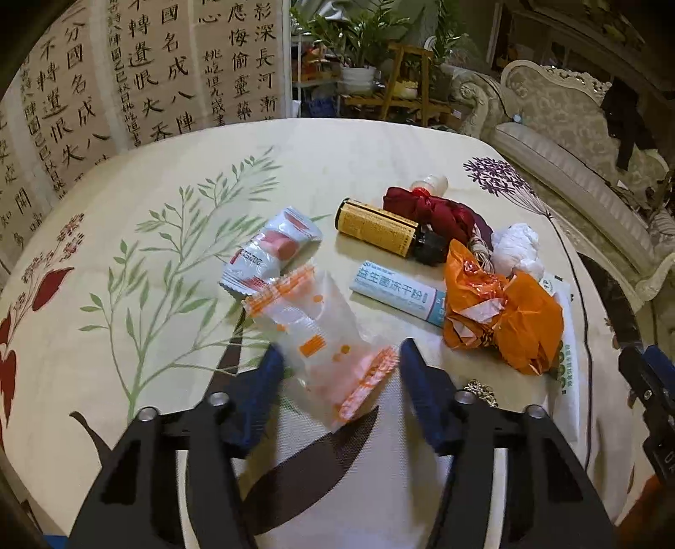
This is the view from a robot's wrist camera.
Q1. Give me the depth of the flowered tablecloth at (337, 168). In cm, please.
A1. 23.2 centimetres

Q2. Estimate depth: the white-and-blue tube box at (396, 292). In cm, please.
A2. 13.7 centimetres

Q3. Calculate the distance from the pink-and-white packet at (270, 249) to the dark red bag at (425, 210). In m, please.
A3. 0.101 metres

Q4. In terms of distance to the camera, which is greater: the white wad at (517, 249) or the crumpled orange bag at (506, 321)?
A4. the white wad

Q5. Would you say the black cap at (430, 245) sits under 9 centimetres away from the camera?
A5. no

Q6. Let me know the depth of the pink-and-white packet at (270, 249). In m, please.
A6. 0.140 metres

